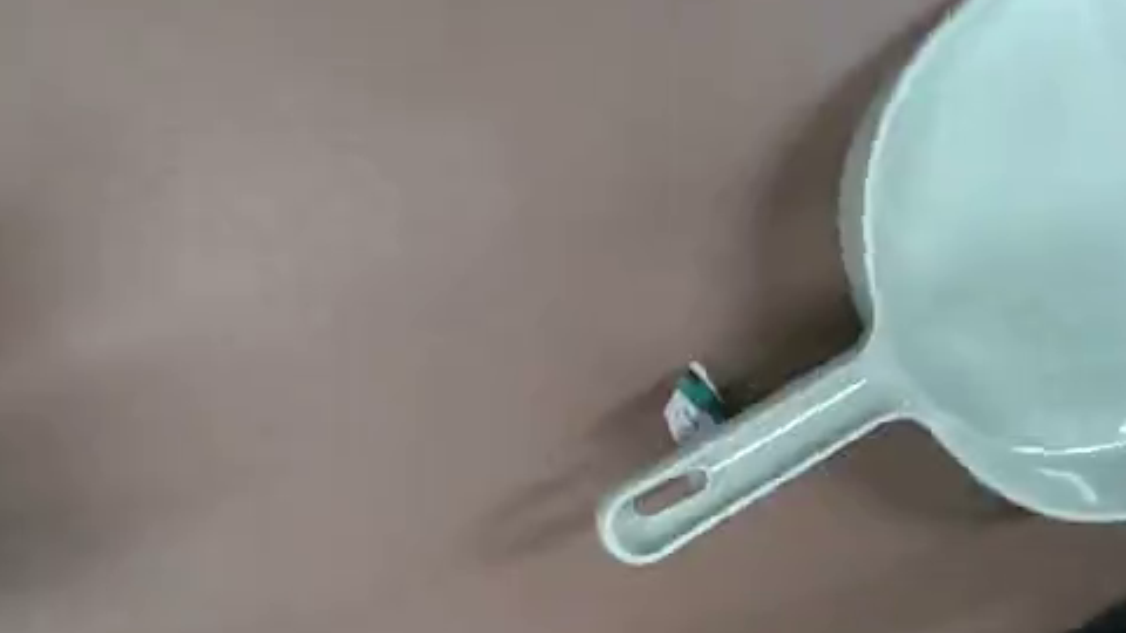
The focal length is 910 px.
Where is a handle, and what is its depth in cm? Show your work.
Pixel: (826, 409)
Edge pixels: (604, 545), (874, 380)
Apparent size = sqrt((874 - 604)**2 + (545 - 380)**2) = 316 px
True size ~ 12.9 cm
Distance from the camera = focal length * true size / apparent size = 910 * 12.9 / 316 = 37.1 cm
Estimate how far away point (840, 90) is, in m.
0.383
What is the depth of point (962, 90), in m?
0.371
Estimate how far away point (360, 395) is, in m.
0.437
